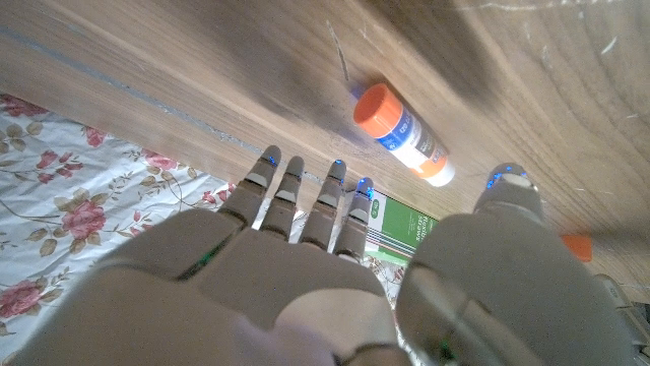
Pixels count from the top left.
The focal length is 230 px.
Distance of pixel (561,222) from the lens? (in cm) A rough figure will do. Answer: About 25 centimeters.
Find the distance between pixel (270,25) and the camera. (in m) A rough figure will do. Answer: That's 0.13 meters.
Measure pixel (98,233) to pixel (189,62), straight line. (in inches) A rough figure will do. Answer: I'd say 16 inches.
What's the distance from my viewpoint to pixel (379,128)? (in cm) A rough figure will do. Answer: I'd estimate 14 centimeters.
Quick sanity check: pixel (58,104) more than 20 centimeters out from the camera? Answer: yep
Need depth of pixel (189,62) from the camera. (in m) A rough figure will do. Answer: It's about 0.17 meters away.
